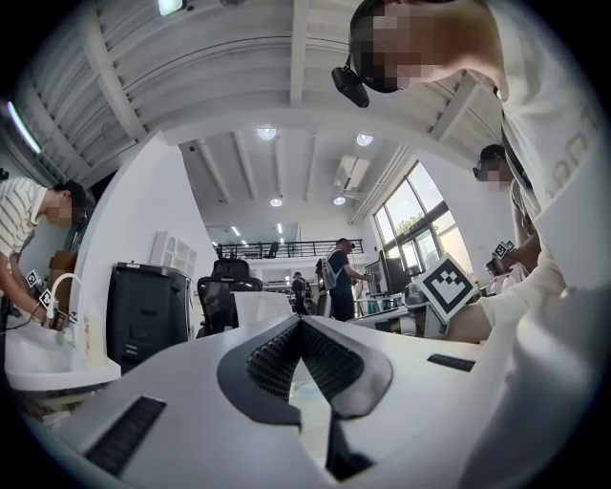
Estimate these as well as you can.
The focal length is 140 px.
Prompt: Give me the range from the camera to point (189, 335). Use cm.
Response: 95.3 cm

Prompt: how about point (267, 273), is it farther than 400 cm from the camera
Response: yes

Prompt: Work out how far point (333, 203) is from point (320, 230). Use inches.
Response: 66.9 in

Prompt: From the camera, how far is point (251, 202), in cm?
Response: 713.9 cm

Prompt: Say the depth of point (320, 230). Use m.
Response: 7.198 m

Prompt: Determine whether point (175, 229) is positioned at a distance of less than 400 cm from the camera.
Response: yes

